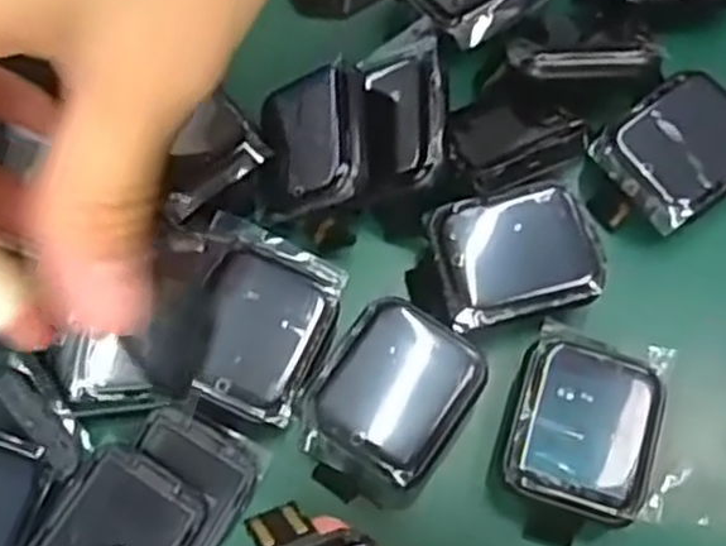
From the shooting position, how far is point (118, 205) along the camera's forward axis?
0.536 feet

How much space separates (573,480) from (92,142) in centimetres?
13.7

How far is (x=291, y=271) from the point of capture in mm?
235

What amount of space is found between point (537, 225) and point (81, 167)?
127mm

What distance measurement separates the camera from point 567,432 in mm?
221

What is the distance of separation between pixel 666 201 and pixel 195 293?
129 millimetres

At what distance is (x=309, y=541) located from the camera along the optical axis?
0.172m

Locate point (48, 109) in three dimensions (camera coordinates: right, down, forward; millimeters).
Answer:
(-54, -28, 154)

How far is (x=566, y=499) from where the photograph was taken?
0.707ft

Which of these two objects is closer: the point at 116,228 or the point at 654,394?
the point at 116,228

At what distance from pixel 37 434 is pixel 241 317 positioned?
6.0 centimetres

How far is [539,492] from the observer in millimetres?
217

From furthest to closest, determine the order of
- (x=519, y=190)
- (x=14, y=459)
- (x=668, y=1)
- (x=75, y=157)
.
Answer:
(x=668, y=1)
(x=519, y=190)
(x=14, y=459)
(x=75, y=157)

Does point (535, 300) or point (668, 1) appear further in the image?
point (668, 1)

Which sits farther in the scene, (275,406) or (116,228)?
(275,406)

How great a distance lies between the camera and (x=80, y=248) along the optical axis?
0.166m

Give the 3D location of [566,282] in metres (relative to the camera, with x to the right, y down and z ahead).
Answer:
(0.053, 0.003, 0.235)

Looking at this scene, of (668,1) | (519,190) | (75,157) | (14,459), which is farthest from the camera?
(668,1)

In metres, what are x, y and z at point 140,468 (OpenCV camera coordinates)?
(-0.056, 0.049, 0.223)

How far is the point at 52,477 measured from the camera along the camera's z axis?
0.722ft

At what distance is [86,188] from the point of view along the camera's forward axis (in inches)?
6.32

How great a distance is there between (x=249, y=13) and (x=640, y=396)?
13.6cm
